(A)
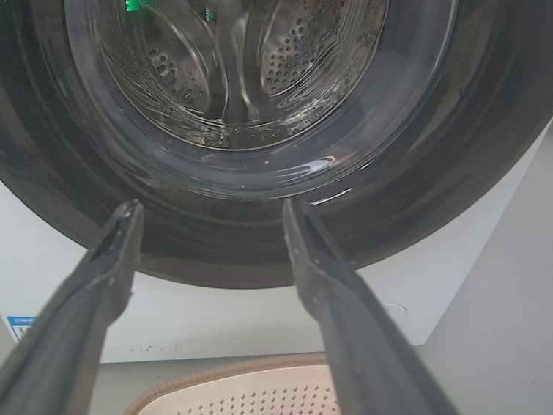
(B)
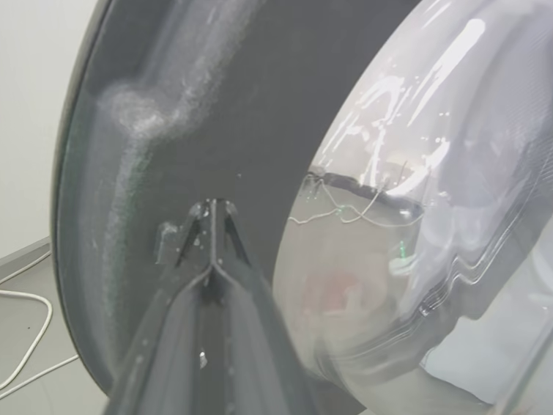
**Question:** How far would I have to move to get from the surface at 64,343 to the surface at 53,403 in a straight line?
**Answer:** It comes to 0.128 meters.

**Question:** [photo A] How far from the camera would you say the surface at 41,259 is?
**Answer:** It's about 0.373 meters away.

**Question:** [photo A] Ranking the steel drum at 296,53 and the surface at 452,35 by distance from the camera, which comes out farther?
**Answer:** The steel drum at 296,53 is more distant.

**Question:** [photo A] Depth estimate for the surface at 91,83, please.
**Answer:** The camera is 0.292 meters from the surface at 91,83.

